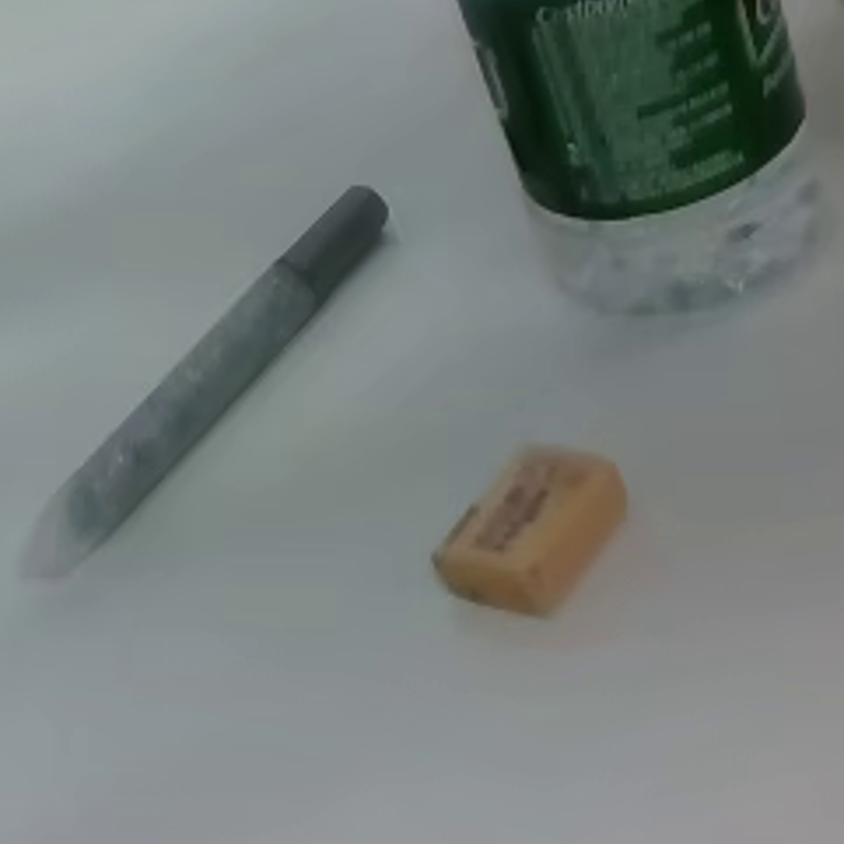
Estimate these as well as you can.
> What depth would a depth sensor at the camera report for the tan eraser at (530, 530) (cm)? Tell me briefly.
About 38.8 cm from the camera.
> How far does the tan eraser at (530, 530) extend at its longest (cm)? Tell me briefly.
Around 3.5 cm long.
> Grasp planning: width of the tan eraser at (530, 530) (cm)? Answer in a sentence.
My estimate is 2.4 cm.
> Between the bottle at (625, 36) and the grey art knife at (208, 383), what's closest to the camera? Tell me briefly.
Looks like the bottle.
